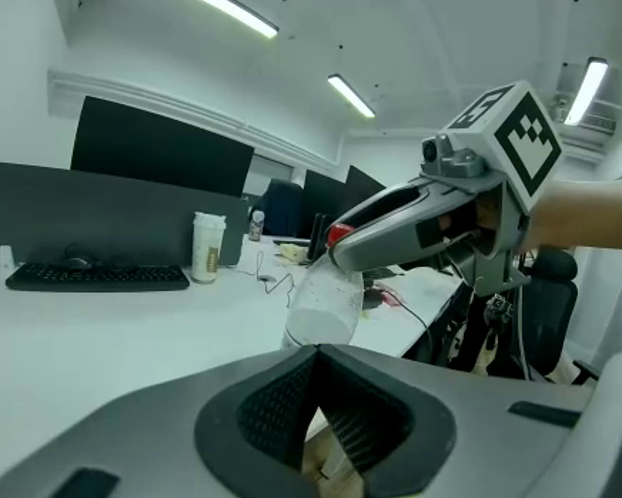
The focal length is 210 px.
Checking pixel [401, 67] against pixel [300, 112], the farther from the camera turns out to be pixel [300, 112].
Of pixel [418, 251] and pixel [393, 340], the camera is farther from pixel [393, 340].
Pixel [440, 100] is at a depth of 2.89m.
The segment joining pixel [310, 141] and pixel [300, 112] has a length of 0.60m.
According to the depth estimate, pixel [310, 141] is 3.91m from the camera.
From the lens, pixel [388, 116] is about 3.76m away.
